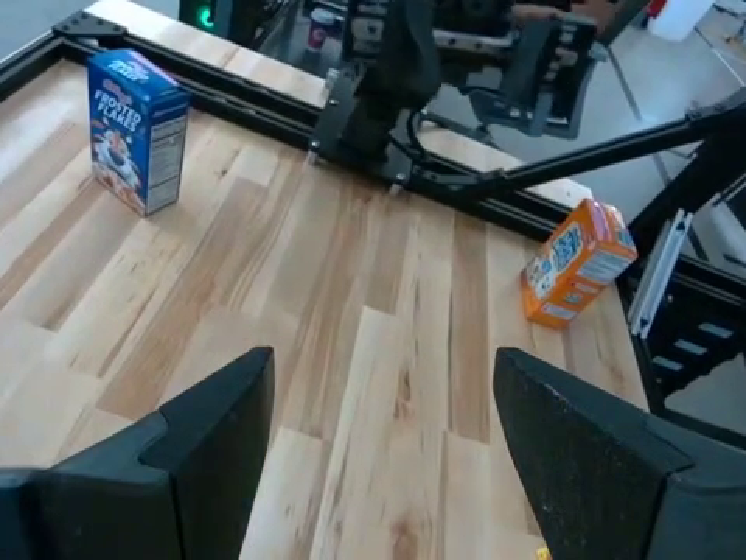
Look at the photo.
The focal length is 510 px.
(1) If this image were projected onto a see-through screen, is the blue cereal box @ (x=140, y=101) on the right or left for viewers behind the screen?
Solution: right
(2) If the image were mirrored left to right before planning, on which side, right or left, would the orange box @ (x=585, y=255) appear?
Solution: left
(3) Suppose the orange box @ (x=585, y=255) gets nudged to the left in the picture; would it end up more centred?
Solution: yes
